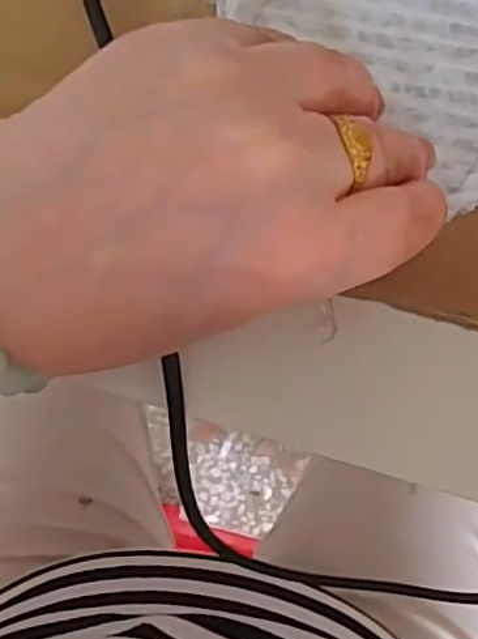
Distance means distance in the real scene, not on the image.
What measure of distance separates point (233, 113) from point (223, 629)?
20.9 cm

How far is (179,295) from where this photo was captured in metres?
0.167

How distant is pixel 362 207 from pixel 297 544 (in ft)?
1.112

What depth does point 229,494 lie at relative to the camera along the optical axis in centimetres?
100.0

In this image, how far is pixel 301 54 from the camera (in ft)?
0.595

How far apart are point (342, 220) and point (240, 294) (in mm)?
29

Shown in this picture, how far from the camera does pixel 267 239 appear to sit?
0.159 meters

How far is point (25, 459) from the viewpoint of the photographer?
1.395 feet

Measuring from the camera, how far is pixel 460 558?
1.377ft

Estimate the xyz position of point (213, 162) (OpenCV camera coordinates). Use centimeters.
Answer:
(-0.5, -3.2, 15.7)

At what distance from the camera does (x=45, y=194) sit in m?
0.172

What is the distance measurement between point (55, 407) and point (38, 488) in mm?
47

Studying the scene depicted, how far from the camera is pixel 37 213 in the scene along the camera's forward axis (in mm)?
172

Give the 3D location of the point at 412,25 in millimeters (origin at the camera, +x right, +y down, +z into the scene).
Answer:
(56, -93, 237)

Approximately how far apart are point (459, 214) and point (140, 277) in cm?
11.2

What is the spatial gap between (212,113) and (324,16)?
0.100 m

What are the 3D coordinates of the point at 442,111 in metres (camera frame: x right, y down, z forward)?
(0.065, -0.066, 0.235)

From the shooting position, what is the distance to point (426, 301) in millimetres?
232
